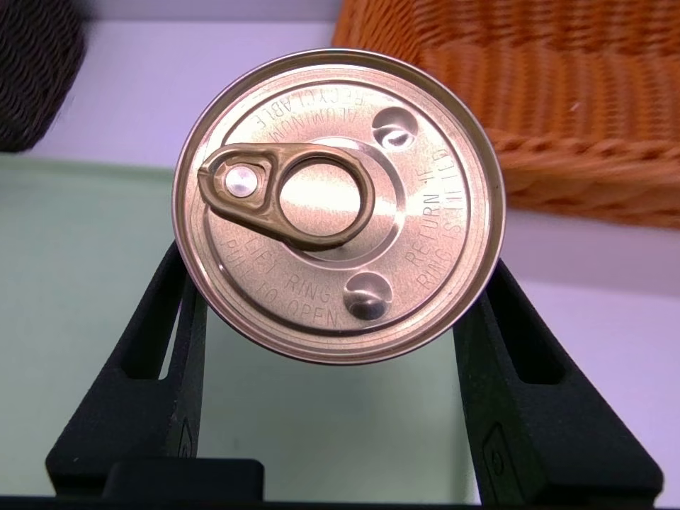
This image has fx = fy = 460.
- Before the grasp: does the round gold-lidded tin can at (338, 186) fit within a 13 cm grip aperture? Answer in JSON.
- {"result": true}
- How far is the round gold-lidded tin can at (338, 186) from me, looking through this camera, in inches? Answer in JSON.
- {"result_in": 3.9}
